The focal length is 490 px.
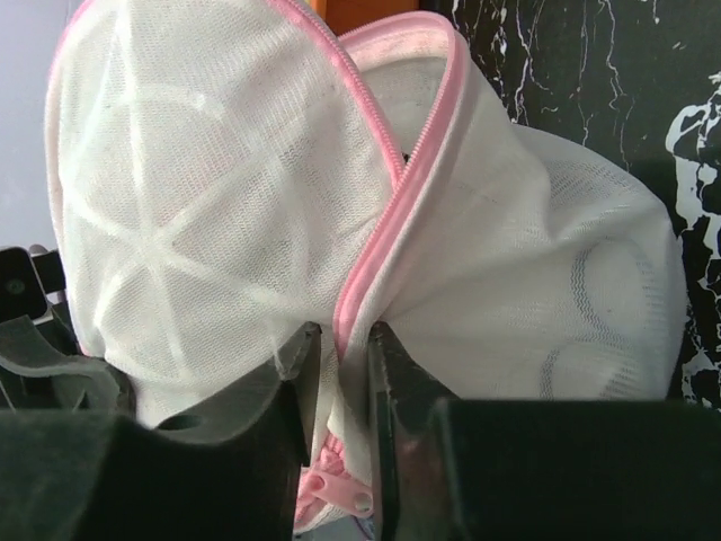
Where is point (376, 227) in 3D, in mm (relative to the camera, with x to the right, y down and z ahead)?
(4, -11, 124)

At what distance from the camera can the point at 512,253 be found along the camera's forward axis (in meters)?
0.142

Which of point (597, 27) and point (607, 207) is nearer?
point (607, 207)

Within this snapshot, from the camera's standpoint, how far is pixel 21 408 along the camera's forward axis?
216 millimetres

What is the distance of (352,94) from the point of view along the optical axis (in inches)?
5.20

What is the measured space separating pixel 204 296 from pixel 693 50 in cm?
21.8

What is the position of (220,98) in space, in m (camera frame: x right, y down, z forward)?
(-0.038, -0.047, 0.134)

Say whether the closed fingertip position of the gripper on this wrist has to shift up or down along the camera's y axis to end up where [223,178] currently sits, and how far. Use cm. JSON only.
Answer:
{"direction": "up", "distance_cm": 4.5}

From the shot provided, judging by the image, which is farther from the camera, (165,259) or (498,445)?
(165,259)

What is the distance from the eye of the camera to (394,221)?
0.400 feet

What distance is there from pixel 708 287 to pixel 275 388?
7.46 inches

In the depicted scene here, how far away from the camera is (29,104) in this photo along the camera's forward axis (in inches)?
24.02

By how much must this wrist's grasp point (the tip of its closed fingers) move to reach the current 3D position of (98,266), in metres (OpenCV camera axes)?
(-0.078, -0.020, 0.007)

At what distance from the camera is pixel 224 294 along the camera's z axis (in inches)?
5.62

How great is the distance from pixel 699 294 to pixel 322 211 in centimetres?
16.4

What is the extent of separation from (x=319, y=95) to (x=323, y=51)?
0.011 meters

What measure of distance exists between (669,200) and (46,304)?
0.321 m

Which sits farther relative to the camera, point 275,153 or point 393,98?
point 393,98

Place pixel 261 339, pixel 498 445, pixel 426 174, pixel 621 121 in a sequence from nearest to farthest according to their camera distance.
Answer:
1. pixel 498 445
2. pixel 426 174
3. pixel 261 339
4. pixel 621 121

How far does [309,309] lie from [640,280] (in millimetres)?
109

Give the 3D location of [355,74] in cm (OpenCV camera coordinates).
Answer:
(-0.1, -5.2, 13.1)

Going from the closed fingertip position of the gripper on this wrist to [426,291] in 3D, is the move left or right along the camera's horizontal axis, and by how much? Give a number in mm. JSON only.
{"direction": "right", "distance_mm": 24}

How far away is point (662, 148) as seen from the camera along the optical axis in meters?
0.214

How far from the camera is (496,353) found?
0.477 ft

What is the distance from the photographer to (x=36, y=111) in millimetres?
613

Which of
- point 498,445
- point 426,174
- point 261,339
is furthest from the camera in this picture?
point 261,339

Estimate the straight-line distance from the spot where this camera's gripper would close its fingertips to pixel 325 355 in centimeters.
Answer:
1.3
